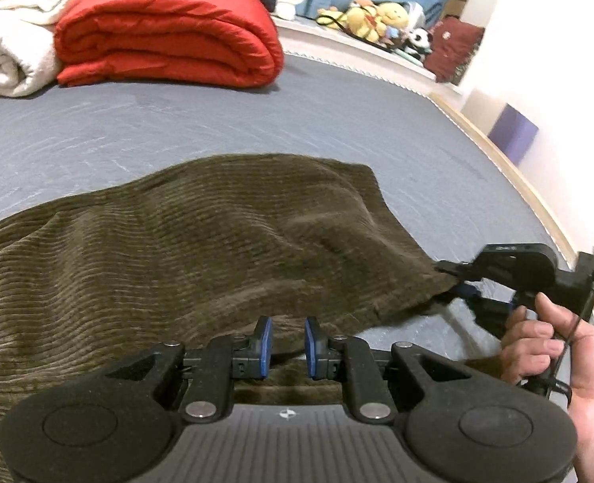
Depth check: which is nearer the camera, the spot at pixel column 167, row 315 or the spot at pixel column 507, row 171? The spot at pixel column 167, row 315.
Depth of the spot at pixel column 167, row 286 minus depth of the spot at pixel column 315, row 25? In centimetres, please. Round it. -88cm.
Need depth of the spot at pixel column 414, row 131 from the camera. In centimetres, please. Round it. 82cm.
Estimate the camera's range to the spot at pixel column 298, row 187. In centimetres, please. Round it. 38cm.
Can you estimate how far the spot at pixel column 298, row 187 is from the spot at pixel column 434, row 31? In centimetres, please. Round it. 153cm.
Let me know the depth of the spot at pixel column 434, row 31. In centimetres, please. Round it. 117cm.
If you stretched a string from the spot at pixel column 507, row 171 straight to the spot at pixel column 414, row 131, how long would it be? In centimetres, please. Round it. 42cm.
